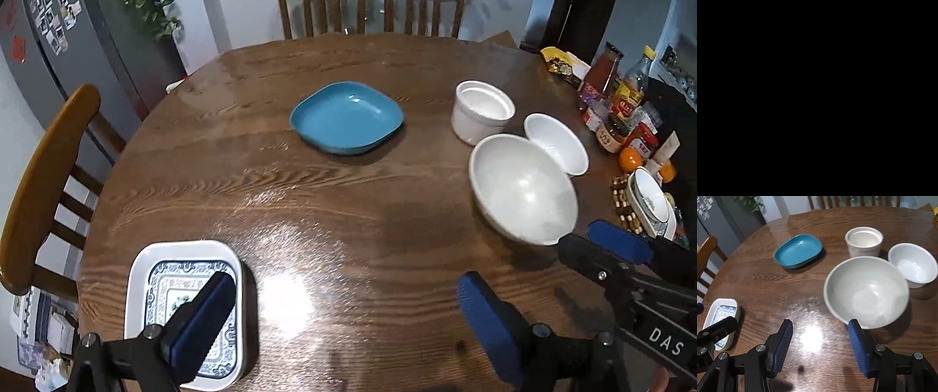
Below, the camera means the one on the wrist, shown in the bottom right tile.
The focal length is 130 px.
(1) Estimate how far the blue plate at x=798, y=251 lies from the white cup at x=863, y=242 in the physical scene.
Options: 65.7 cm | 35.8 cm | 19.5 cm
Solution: 19.5 cm
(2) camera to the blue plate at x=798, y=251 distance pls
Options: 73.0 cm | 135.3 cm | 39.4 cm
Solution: 39.4 cm
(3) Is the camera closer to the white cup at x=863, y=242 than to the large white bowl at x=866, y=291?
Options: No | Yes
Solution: No
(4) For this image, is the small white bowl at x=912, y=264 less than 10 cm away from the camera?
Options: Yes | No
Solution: No
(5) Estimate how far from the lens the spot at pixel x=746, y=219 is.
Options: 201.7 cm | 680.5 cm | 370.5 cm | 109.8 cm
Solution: 109.8 cm
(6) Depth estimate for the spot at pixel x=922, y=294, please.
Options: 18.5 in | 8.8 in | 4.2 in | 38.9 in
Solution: 8.8 in
